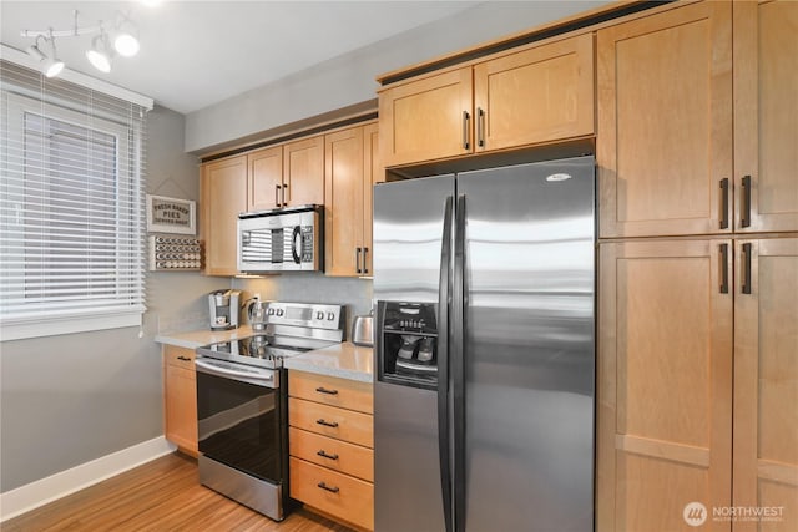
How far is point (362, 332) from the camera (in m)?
2.436
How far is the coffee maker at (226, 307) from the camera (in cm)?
309.2
